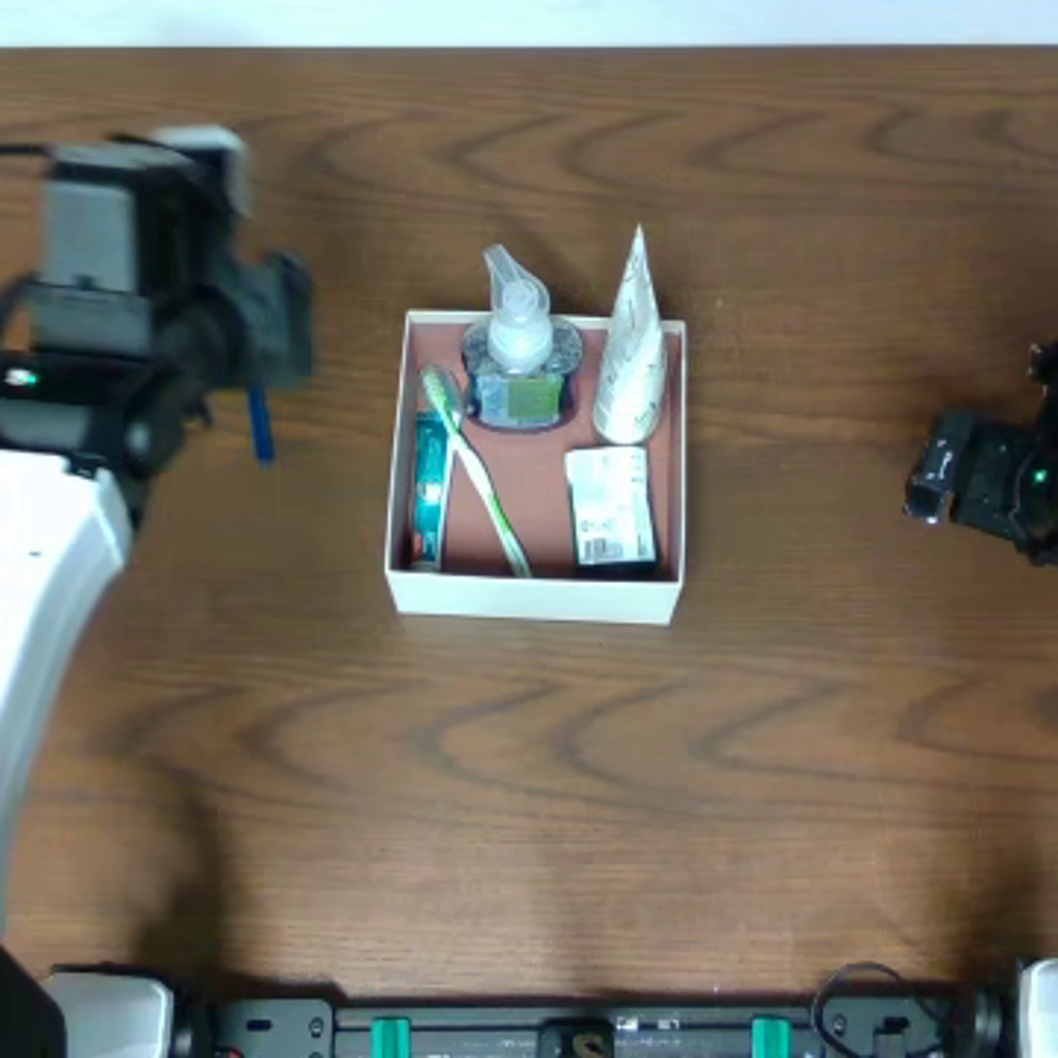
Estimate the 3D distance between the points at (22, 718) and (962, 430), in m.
0.56
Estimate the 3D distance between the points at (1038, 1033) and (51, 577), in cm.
51.6
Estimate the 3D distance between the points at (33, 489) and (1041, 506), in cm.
52.8
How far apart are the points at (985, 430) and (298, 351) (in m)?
0.40
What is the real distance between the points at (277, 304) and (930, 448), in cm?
39.2
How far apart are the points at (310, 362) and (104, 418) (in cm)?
20.3
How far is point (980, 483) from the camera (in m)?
0.78
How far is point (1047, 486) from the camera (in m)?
0.73
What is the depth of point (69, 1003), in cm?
57.2
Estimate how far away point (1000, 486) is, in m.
0.78
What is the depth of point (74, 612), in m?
0.50
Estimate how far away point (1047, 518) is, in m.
0.74
